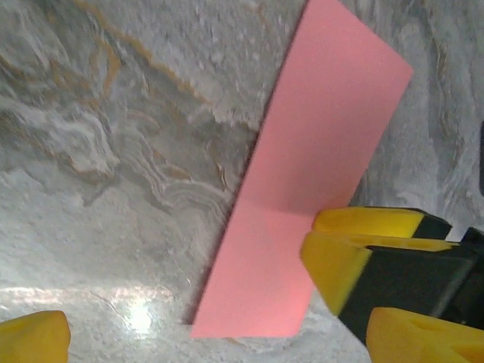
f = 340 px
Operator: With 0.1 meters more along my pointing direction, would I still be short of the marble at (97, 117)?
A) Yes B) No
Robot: B
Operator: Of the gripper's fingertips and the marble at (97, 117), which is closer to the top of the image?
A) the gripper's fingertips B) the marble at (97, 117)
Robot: B
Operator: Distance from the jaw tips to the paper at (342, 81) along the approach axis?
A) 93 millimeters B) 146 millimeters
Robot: B
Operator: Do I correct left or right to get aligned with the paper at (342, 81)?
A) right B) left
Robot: A
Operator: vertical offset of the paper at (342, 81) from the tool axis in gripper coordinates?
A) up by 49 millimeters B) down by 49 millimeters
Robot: A
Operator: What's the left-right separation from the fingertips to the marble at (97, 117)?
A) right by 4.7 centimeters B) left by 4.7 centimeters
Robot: B
